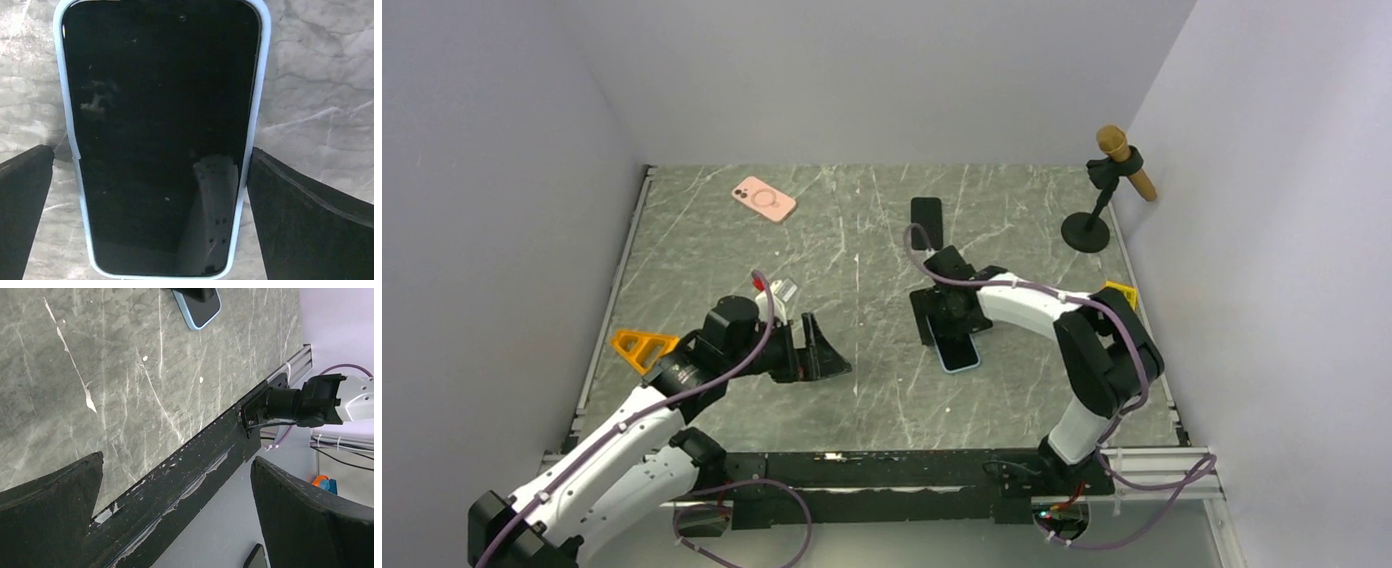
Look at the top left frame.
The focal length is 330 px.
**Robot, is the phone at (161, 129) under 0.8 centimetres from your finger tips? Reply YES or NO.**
NO

